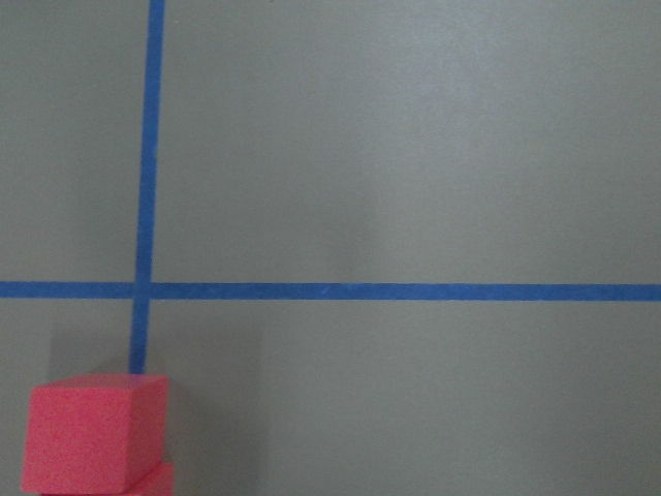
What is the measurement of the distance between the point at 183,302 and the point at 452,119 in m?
0.20

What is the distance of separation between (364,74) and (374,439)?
222mm

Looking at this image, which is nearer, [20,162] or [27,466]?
[27,466]

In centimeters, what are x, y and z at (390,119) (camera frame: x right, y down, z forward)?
(3.8, -7.9, 29.8)

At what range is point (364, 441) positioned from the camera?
0.28 m

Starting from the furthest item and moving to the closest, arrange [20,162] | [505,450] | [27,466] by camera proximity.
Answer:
[20,162]
[505,450]
[27,466]

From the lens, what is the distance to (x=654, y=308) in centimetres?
28.4

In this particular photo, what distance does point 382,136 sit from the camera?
29.7 cm

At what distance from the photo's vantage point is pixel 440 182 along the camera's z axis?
29.4 centimetres

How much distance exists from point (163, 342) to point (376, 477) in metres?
0.15

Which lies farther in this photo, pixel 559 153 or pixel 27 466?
pixel 559 153

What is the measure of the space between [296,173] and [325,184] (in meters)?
0.02

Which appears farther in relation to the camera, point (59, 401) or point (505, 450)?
point (505, 450)

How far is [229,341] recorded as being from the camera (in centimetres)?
28.4

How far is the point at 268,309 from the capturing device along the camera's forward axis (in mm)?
286

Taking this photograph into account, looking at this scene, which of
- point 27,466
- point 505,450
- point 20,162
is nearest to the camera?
point 27,466

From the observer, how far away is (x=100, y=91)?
301 millimetres

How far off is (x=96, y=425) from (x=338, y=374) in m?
0.13

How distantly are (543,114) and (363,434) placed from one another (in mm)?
225

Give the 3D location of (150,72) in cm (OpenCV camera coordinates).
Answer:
(-11.5, -11.0, 30.2)

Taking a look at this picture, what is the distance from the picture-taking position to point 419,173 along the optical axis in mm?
294

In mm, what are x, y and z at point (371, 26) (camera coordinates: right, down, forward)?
(26, -141, 305)

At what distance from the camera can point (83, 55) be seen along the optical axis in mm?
304
